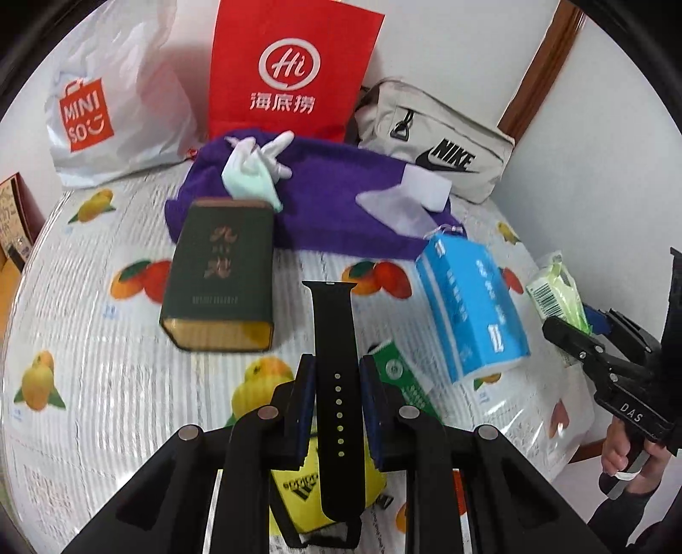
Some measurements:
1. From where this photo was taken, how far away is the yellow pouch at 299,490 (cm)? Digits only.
14.3
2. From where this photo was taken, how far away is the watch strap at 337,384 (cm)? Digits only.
11.6
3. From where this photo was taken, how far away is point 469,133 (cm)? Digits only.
38.6
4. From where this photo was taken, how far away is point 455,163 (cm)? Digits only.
41.2
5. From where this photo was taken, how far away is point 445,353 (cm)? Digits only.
25.6
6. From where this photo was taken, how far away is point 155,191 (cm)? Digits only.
27.0
